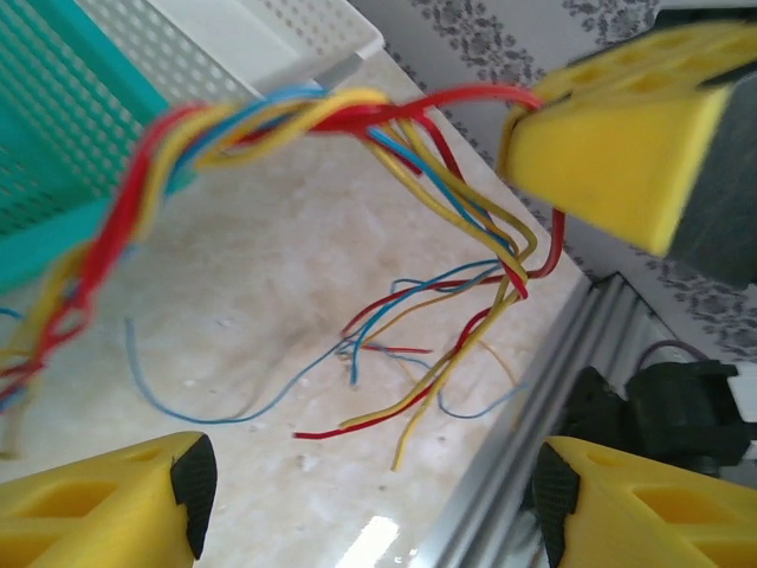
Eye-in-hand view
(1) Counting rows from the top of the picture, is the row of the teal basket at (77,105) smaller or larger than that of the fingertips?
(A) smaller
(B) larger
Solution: A
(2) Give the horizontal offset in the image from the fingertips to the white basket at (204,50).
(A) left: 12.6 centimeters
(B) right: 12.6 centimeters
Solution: A
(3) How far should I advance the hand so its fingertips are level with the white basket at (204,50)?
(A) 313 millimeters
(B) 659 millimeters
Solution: A
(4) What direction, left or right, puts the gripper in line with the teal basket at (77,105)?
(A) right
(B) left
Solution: B
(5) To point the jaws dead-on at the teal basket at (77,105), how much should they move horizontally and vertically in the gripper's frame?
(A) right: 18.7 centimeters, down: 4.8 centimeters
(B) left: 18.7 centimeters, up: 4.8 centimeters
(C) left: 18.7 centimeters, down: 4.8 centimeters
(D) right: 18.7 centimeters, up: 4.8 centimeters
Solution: B
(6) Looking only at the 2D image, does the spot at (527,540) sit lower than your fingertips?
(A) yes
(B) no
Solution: A
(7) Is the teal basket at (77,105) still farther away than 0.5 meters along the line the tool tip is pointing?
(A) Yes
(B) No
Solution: B
